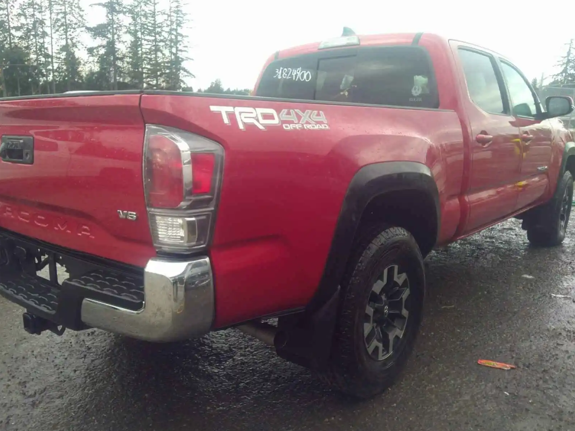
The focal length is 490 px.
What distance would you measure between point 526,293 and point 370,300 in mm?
2224

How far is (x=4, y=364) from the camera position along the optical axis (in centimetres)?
284

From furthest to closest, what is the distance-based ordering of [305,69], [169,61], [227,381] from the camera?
[169,61], [305,69], [227,381]

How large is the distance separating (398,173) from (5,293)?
77.4 inches

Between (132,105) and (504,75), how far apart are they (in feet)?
11.5

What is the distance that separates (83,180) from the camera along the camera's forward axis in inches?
75.0

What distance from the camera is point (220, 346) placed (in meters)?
3.11

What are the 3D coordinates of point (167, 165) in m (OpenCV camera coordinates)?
(-0.40, -0.17, 1.63)

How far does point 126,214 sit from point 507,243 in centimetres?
511

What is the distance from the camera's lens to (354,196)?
2.17 meters

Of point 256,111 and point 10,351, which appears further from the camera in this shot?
point 10,351

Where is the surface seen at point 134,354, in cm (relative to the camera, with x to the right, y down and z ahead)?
(-94, 85, 297)

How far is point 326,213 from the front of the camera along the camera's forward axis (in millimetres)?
2070

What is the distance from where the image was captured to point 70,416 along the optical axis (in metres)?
2.37

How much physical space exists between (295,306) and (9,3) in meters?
44.5

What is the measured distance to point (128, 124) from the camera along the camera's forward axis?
1726 millimetres

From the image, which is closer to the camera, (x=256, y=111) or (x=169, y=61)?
(x=256, y=111)

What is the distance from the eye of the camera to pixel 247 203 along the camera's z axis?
179 centimetres

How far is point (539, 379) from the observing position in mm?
2775

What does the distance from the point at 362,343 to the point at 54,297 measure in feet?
4.70

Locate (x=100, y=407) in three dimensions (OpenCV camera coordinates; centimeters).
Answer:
(-95, 97, 245)

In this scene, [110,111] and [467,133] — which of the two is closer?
[110,111]

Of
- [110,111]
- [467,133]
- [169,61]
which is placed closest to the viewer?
[110,111]
